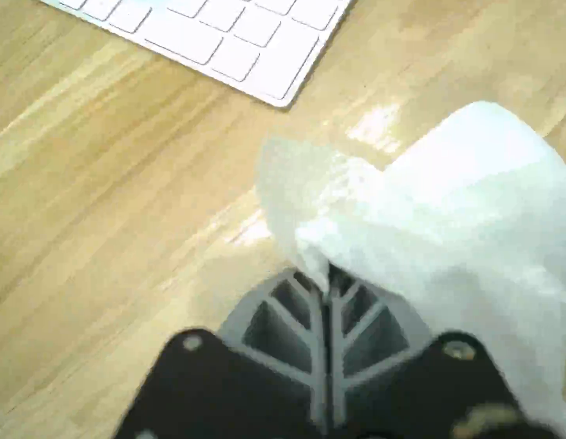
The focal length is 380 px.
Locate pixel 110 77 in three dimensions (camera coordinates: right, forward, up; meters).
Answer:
(-0.079, 0.166, 0.063)

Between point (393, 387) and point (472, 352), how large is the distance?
20 millimetres

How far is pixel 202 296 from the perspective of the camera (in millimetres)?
143

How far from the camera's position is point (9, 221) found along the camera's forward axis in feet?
0.518

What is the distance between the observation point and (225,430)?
0.058 m

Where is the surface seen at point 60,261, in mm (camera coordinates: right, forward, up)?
(-88, 152, -17)

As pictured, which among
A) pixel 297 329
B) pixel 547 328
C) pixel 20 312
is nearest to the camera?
pixel 297 329

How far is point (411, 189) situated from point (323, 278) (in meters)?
0.046

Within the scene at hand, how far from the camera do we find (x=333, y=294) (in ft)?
0.338

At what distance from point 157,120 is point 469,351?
0.465 feet

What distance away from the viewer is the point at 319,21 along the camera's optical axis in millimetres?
153

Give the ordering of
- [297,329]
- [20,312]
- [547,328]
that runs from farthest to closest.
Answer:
[20,312] > [547,328] > [297,329]

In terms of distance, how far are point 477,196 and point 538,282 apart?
0.034m

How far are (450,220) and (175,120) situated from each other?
115mm

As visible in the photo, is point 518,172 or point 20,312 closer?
point 518,172

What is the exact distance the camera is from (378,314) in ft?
0.291

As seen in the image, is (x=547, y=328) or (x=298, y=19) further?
(x=298, y=19)

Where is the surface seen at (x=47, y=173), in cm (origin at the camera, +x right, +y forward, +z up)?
(-10.1, 16.0, 1.8)

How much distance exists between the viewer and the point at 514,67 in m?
0.146

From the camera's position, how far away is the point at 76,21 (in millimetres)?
176

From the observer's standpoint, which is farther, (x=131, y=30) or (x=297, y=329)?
(x=131, y=30)

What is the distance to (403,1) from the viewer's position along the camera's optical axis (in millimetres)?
158

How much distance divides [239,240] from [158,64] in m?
0.088
